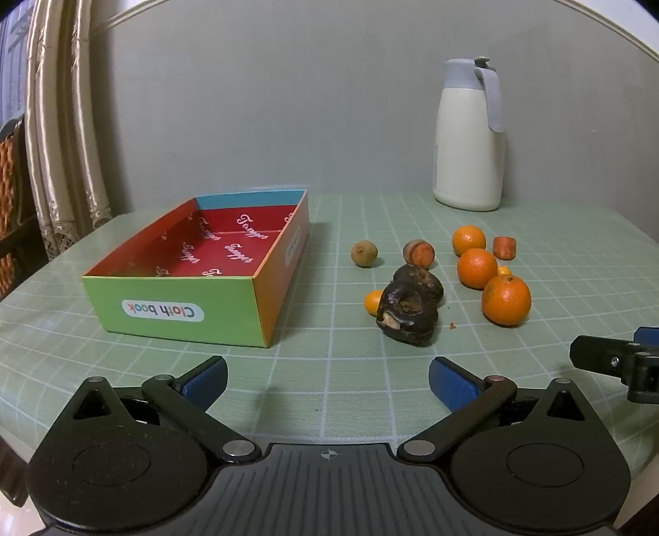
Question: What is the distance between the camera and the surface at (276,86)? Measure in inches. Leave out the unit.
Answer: 20.3

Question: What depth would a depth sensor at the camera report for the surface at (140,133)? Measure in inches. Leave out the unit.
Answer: 22.3

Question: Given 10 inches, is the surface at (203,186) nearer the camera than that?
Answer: no

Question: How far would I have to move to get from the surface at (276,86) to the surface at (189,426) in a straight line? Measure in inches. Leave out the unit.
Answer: 24.6

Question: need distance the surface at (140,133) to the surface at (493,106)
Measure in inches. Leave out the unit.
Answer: 28.8

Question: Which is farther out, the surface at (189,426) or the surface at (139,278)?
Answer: surface at (139,278)

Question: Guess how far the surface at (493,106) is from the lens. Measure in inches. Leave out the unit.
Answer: 13.7

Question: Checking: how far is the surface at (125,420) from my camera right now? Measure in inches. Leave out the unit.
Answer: 2.4

